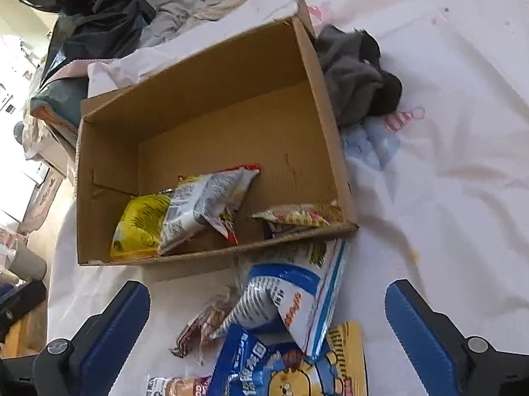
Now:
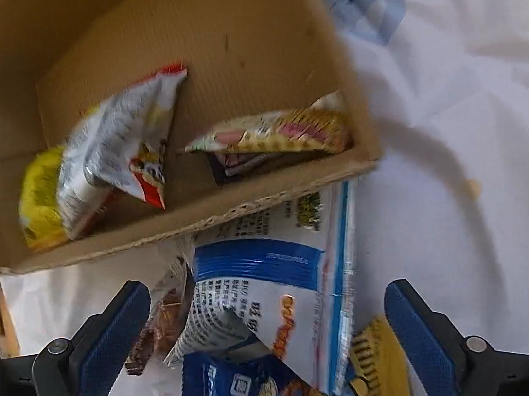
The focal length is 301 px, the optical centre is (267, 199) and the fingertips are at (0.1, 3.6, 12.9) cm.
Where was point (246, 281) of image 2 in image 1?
[278, 280]
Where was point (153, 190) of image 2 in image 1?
[231, 233]
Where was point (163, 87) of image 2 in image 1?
[244, 176]
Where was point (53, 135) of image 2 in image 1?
[148, 183]
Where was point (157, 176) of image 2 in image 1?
[231, 228]
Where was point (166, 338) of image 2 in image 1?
[211, 327]
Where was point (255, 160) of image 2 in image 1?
[292, 230]
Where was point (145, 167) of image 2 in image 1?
[225, 221]
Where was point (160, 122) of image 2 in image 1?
[237, 197]
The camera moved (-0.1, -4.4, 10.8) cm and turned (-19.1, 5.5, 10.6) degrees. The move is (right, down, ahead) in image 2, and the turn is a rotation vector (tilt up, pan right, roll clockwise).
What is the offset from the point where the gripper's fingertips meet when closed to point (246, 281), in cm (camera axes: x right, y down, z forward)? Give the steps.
Same point in image 1: (278, 280)
Lens distortion: small
With the camera's turn undone = (278, 280) rotated by (19.1, -5.5, -10.6) degrees = (254, 178)
Parallax in y = 178 − 281 = -103 px
Pixels from centre = 178 − 199 = -21 px
Depth = (focal length × move down − pixels from centre × move ahead) ÷ parallax = (301 × (-4.4) − (-21) × 10.8) ÷ (-103) = (-1324.4 − (-226.8)) ÷ (-103) = -1097.6 ÷ (-103) = 10.7 cm
Right of the camera = (x − centre x) × depth ÷ focal length = (246 − 267) × 10.7 ÷ 301 = -0.7 cm
Down from the camera = (y − centre y) × depth ÷ focal length = (281 − 199) × 10.7 ÷ 301 = 2.9 cm
From the fingertips = (right, down, depth) − fingertips = (-0.7, 2.9, 10.7) − (0.1, 3.6, 12.9) = (-0.8, -0.7, -2.2) cm
Between the fingers? maybe
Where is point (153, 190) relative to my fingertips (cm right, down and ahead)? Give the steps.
Same point in image 1: (231, 233)
Lens distortion: small
With the camera's turn undone = (231, 233) rotated by (19.1, -5.5, -10.6) degrees = (198, 141)
Parallax in y = 141 − 190 = -49 px
Pixels from centre = 141 − 199 = -58 px
Depth = (focal length × move down − pixels from centre × move ahead) ÷ parallax = (301 × (-4.4) − (-58) × 10.8) ÷ (-49) = (-1324.4 − (-626.4)) ÷ (-49) = -698 ÷ (-49) = 14.2 cm
Right of the camera ≈ -5.7 cm
Down from the camera ≈ -0.5 cm
From the fingertips = (right, down, depth) − fingertips = (-5.7, -0.5, 14.2) − (0.1, 3.6, 12.9) = (-5.8, -4.1, 1.3) cm
Between the fingers? no
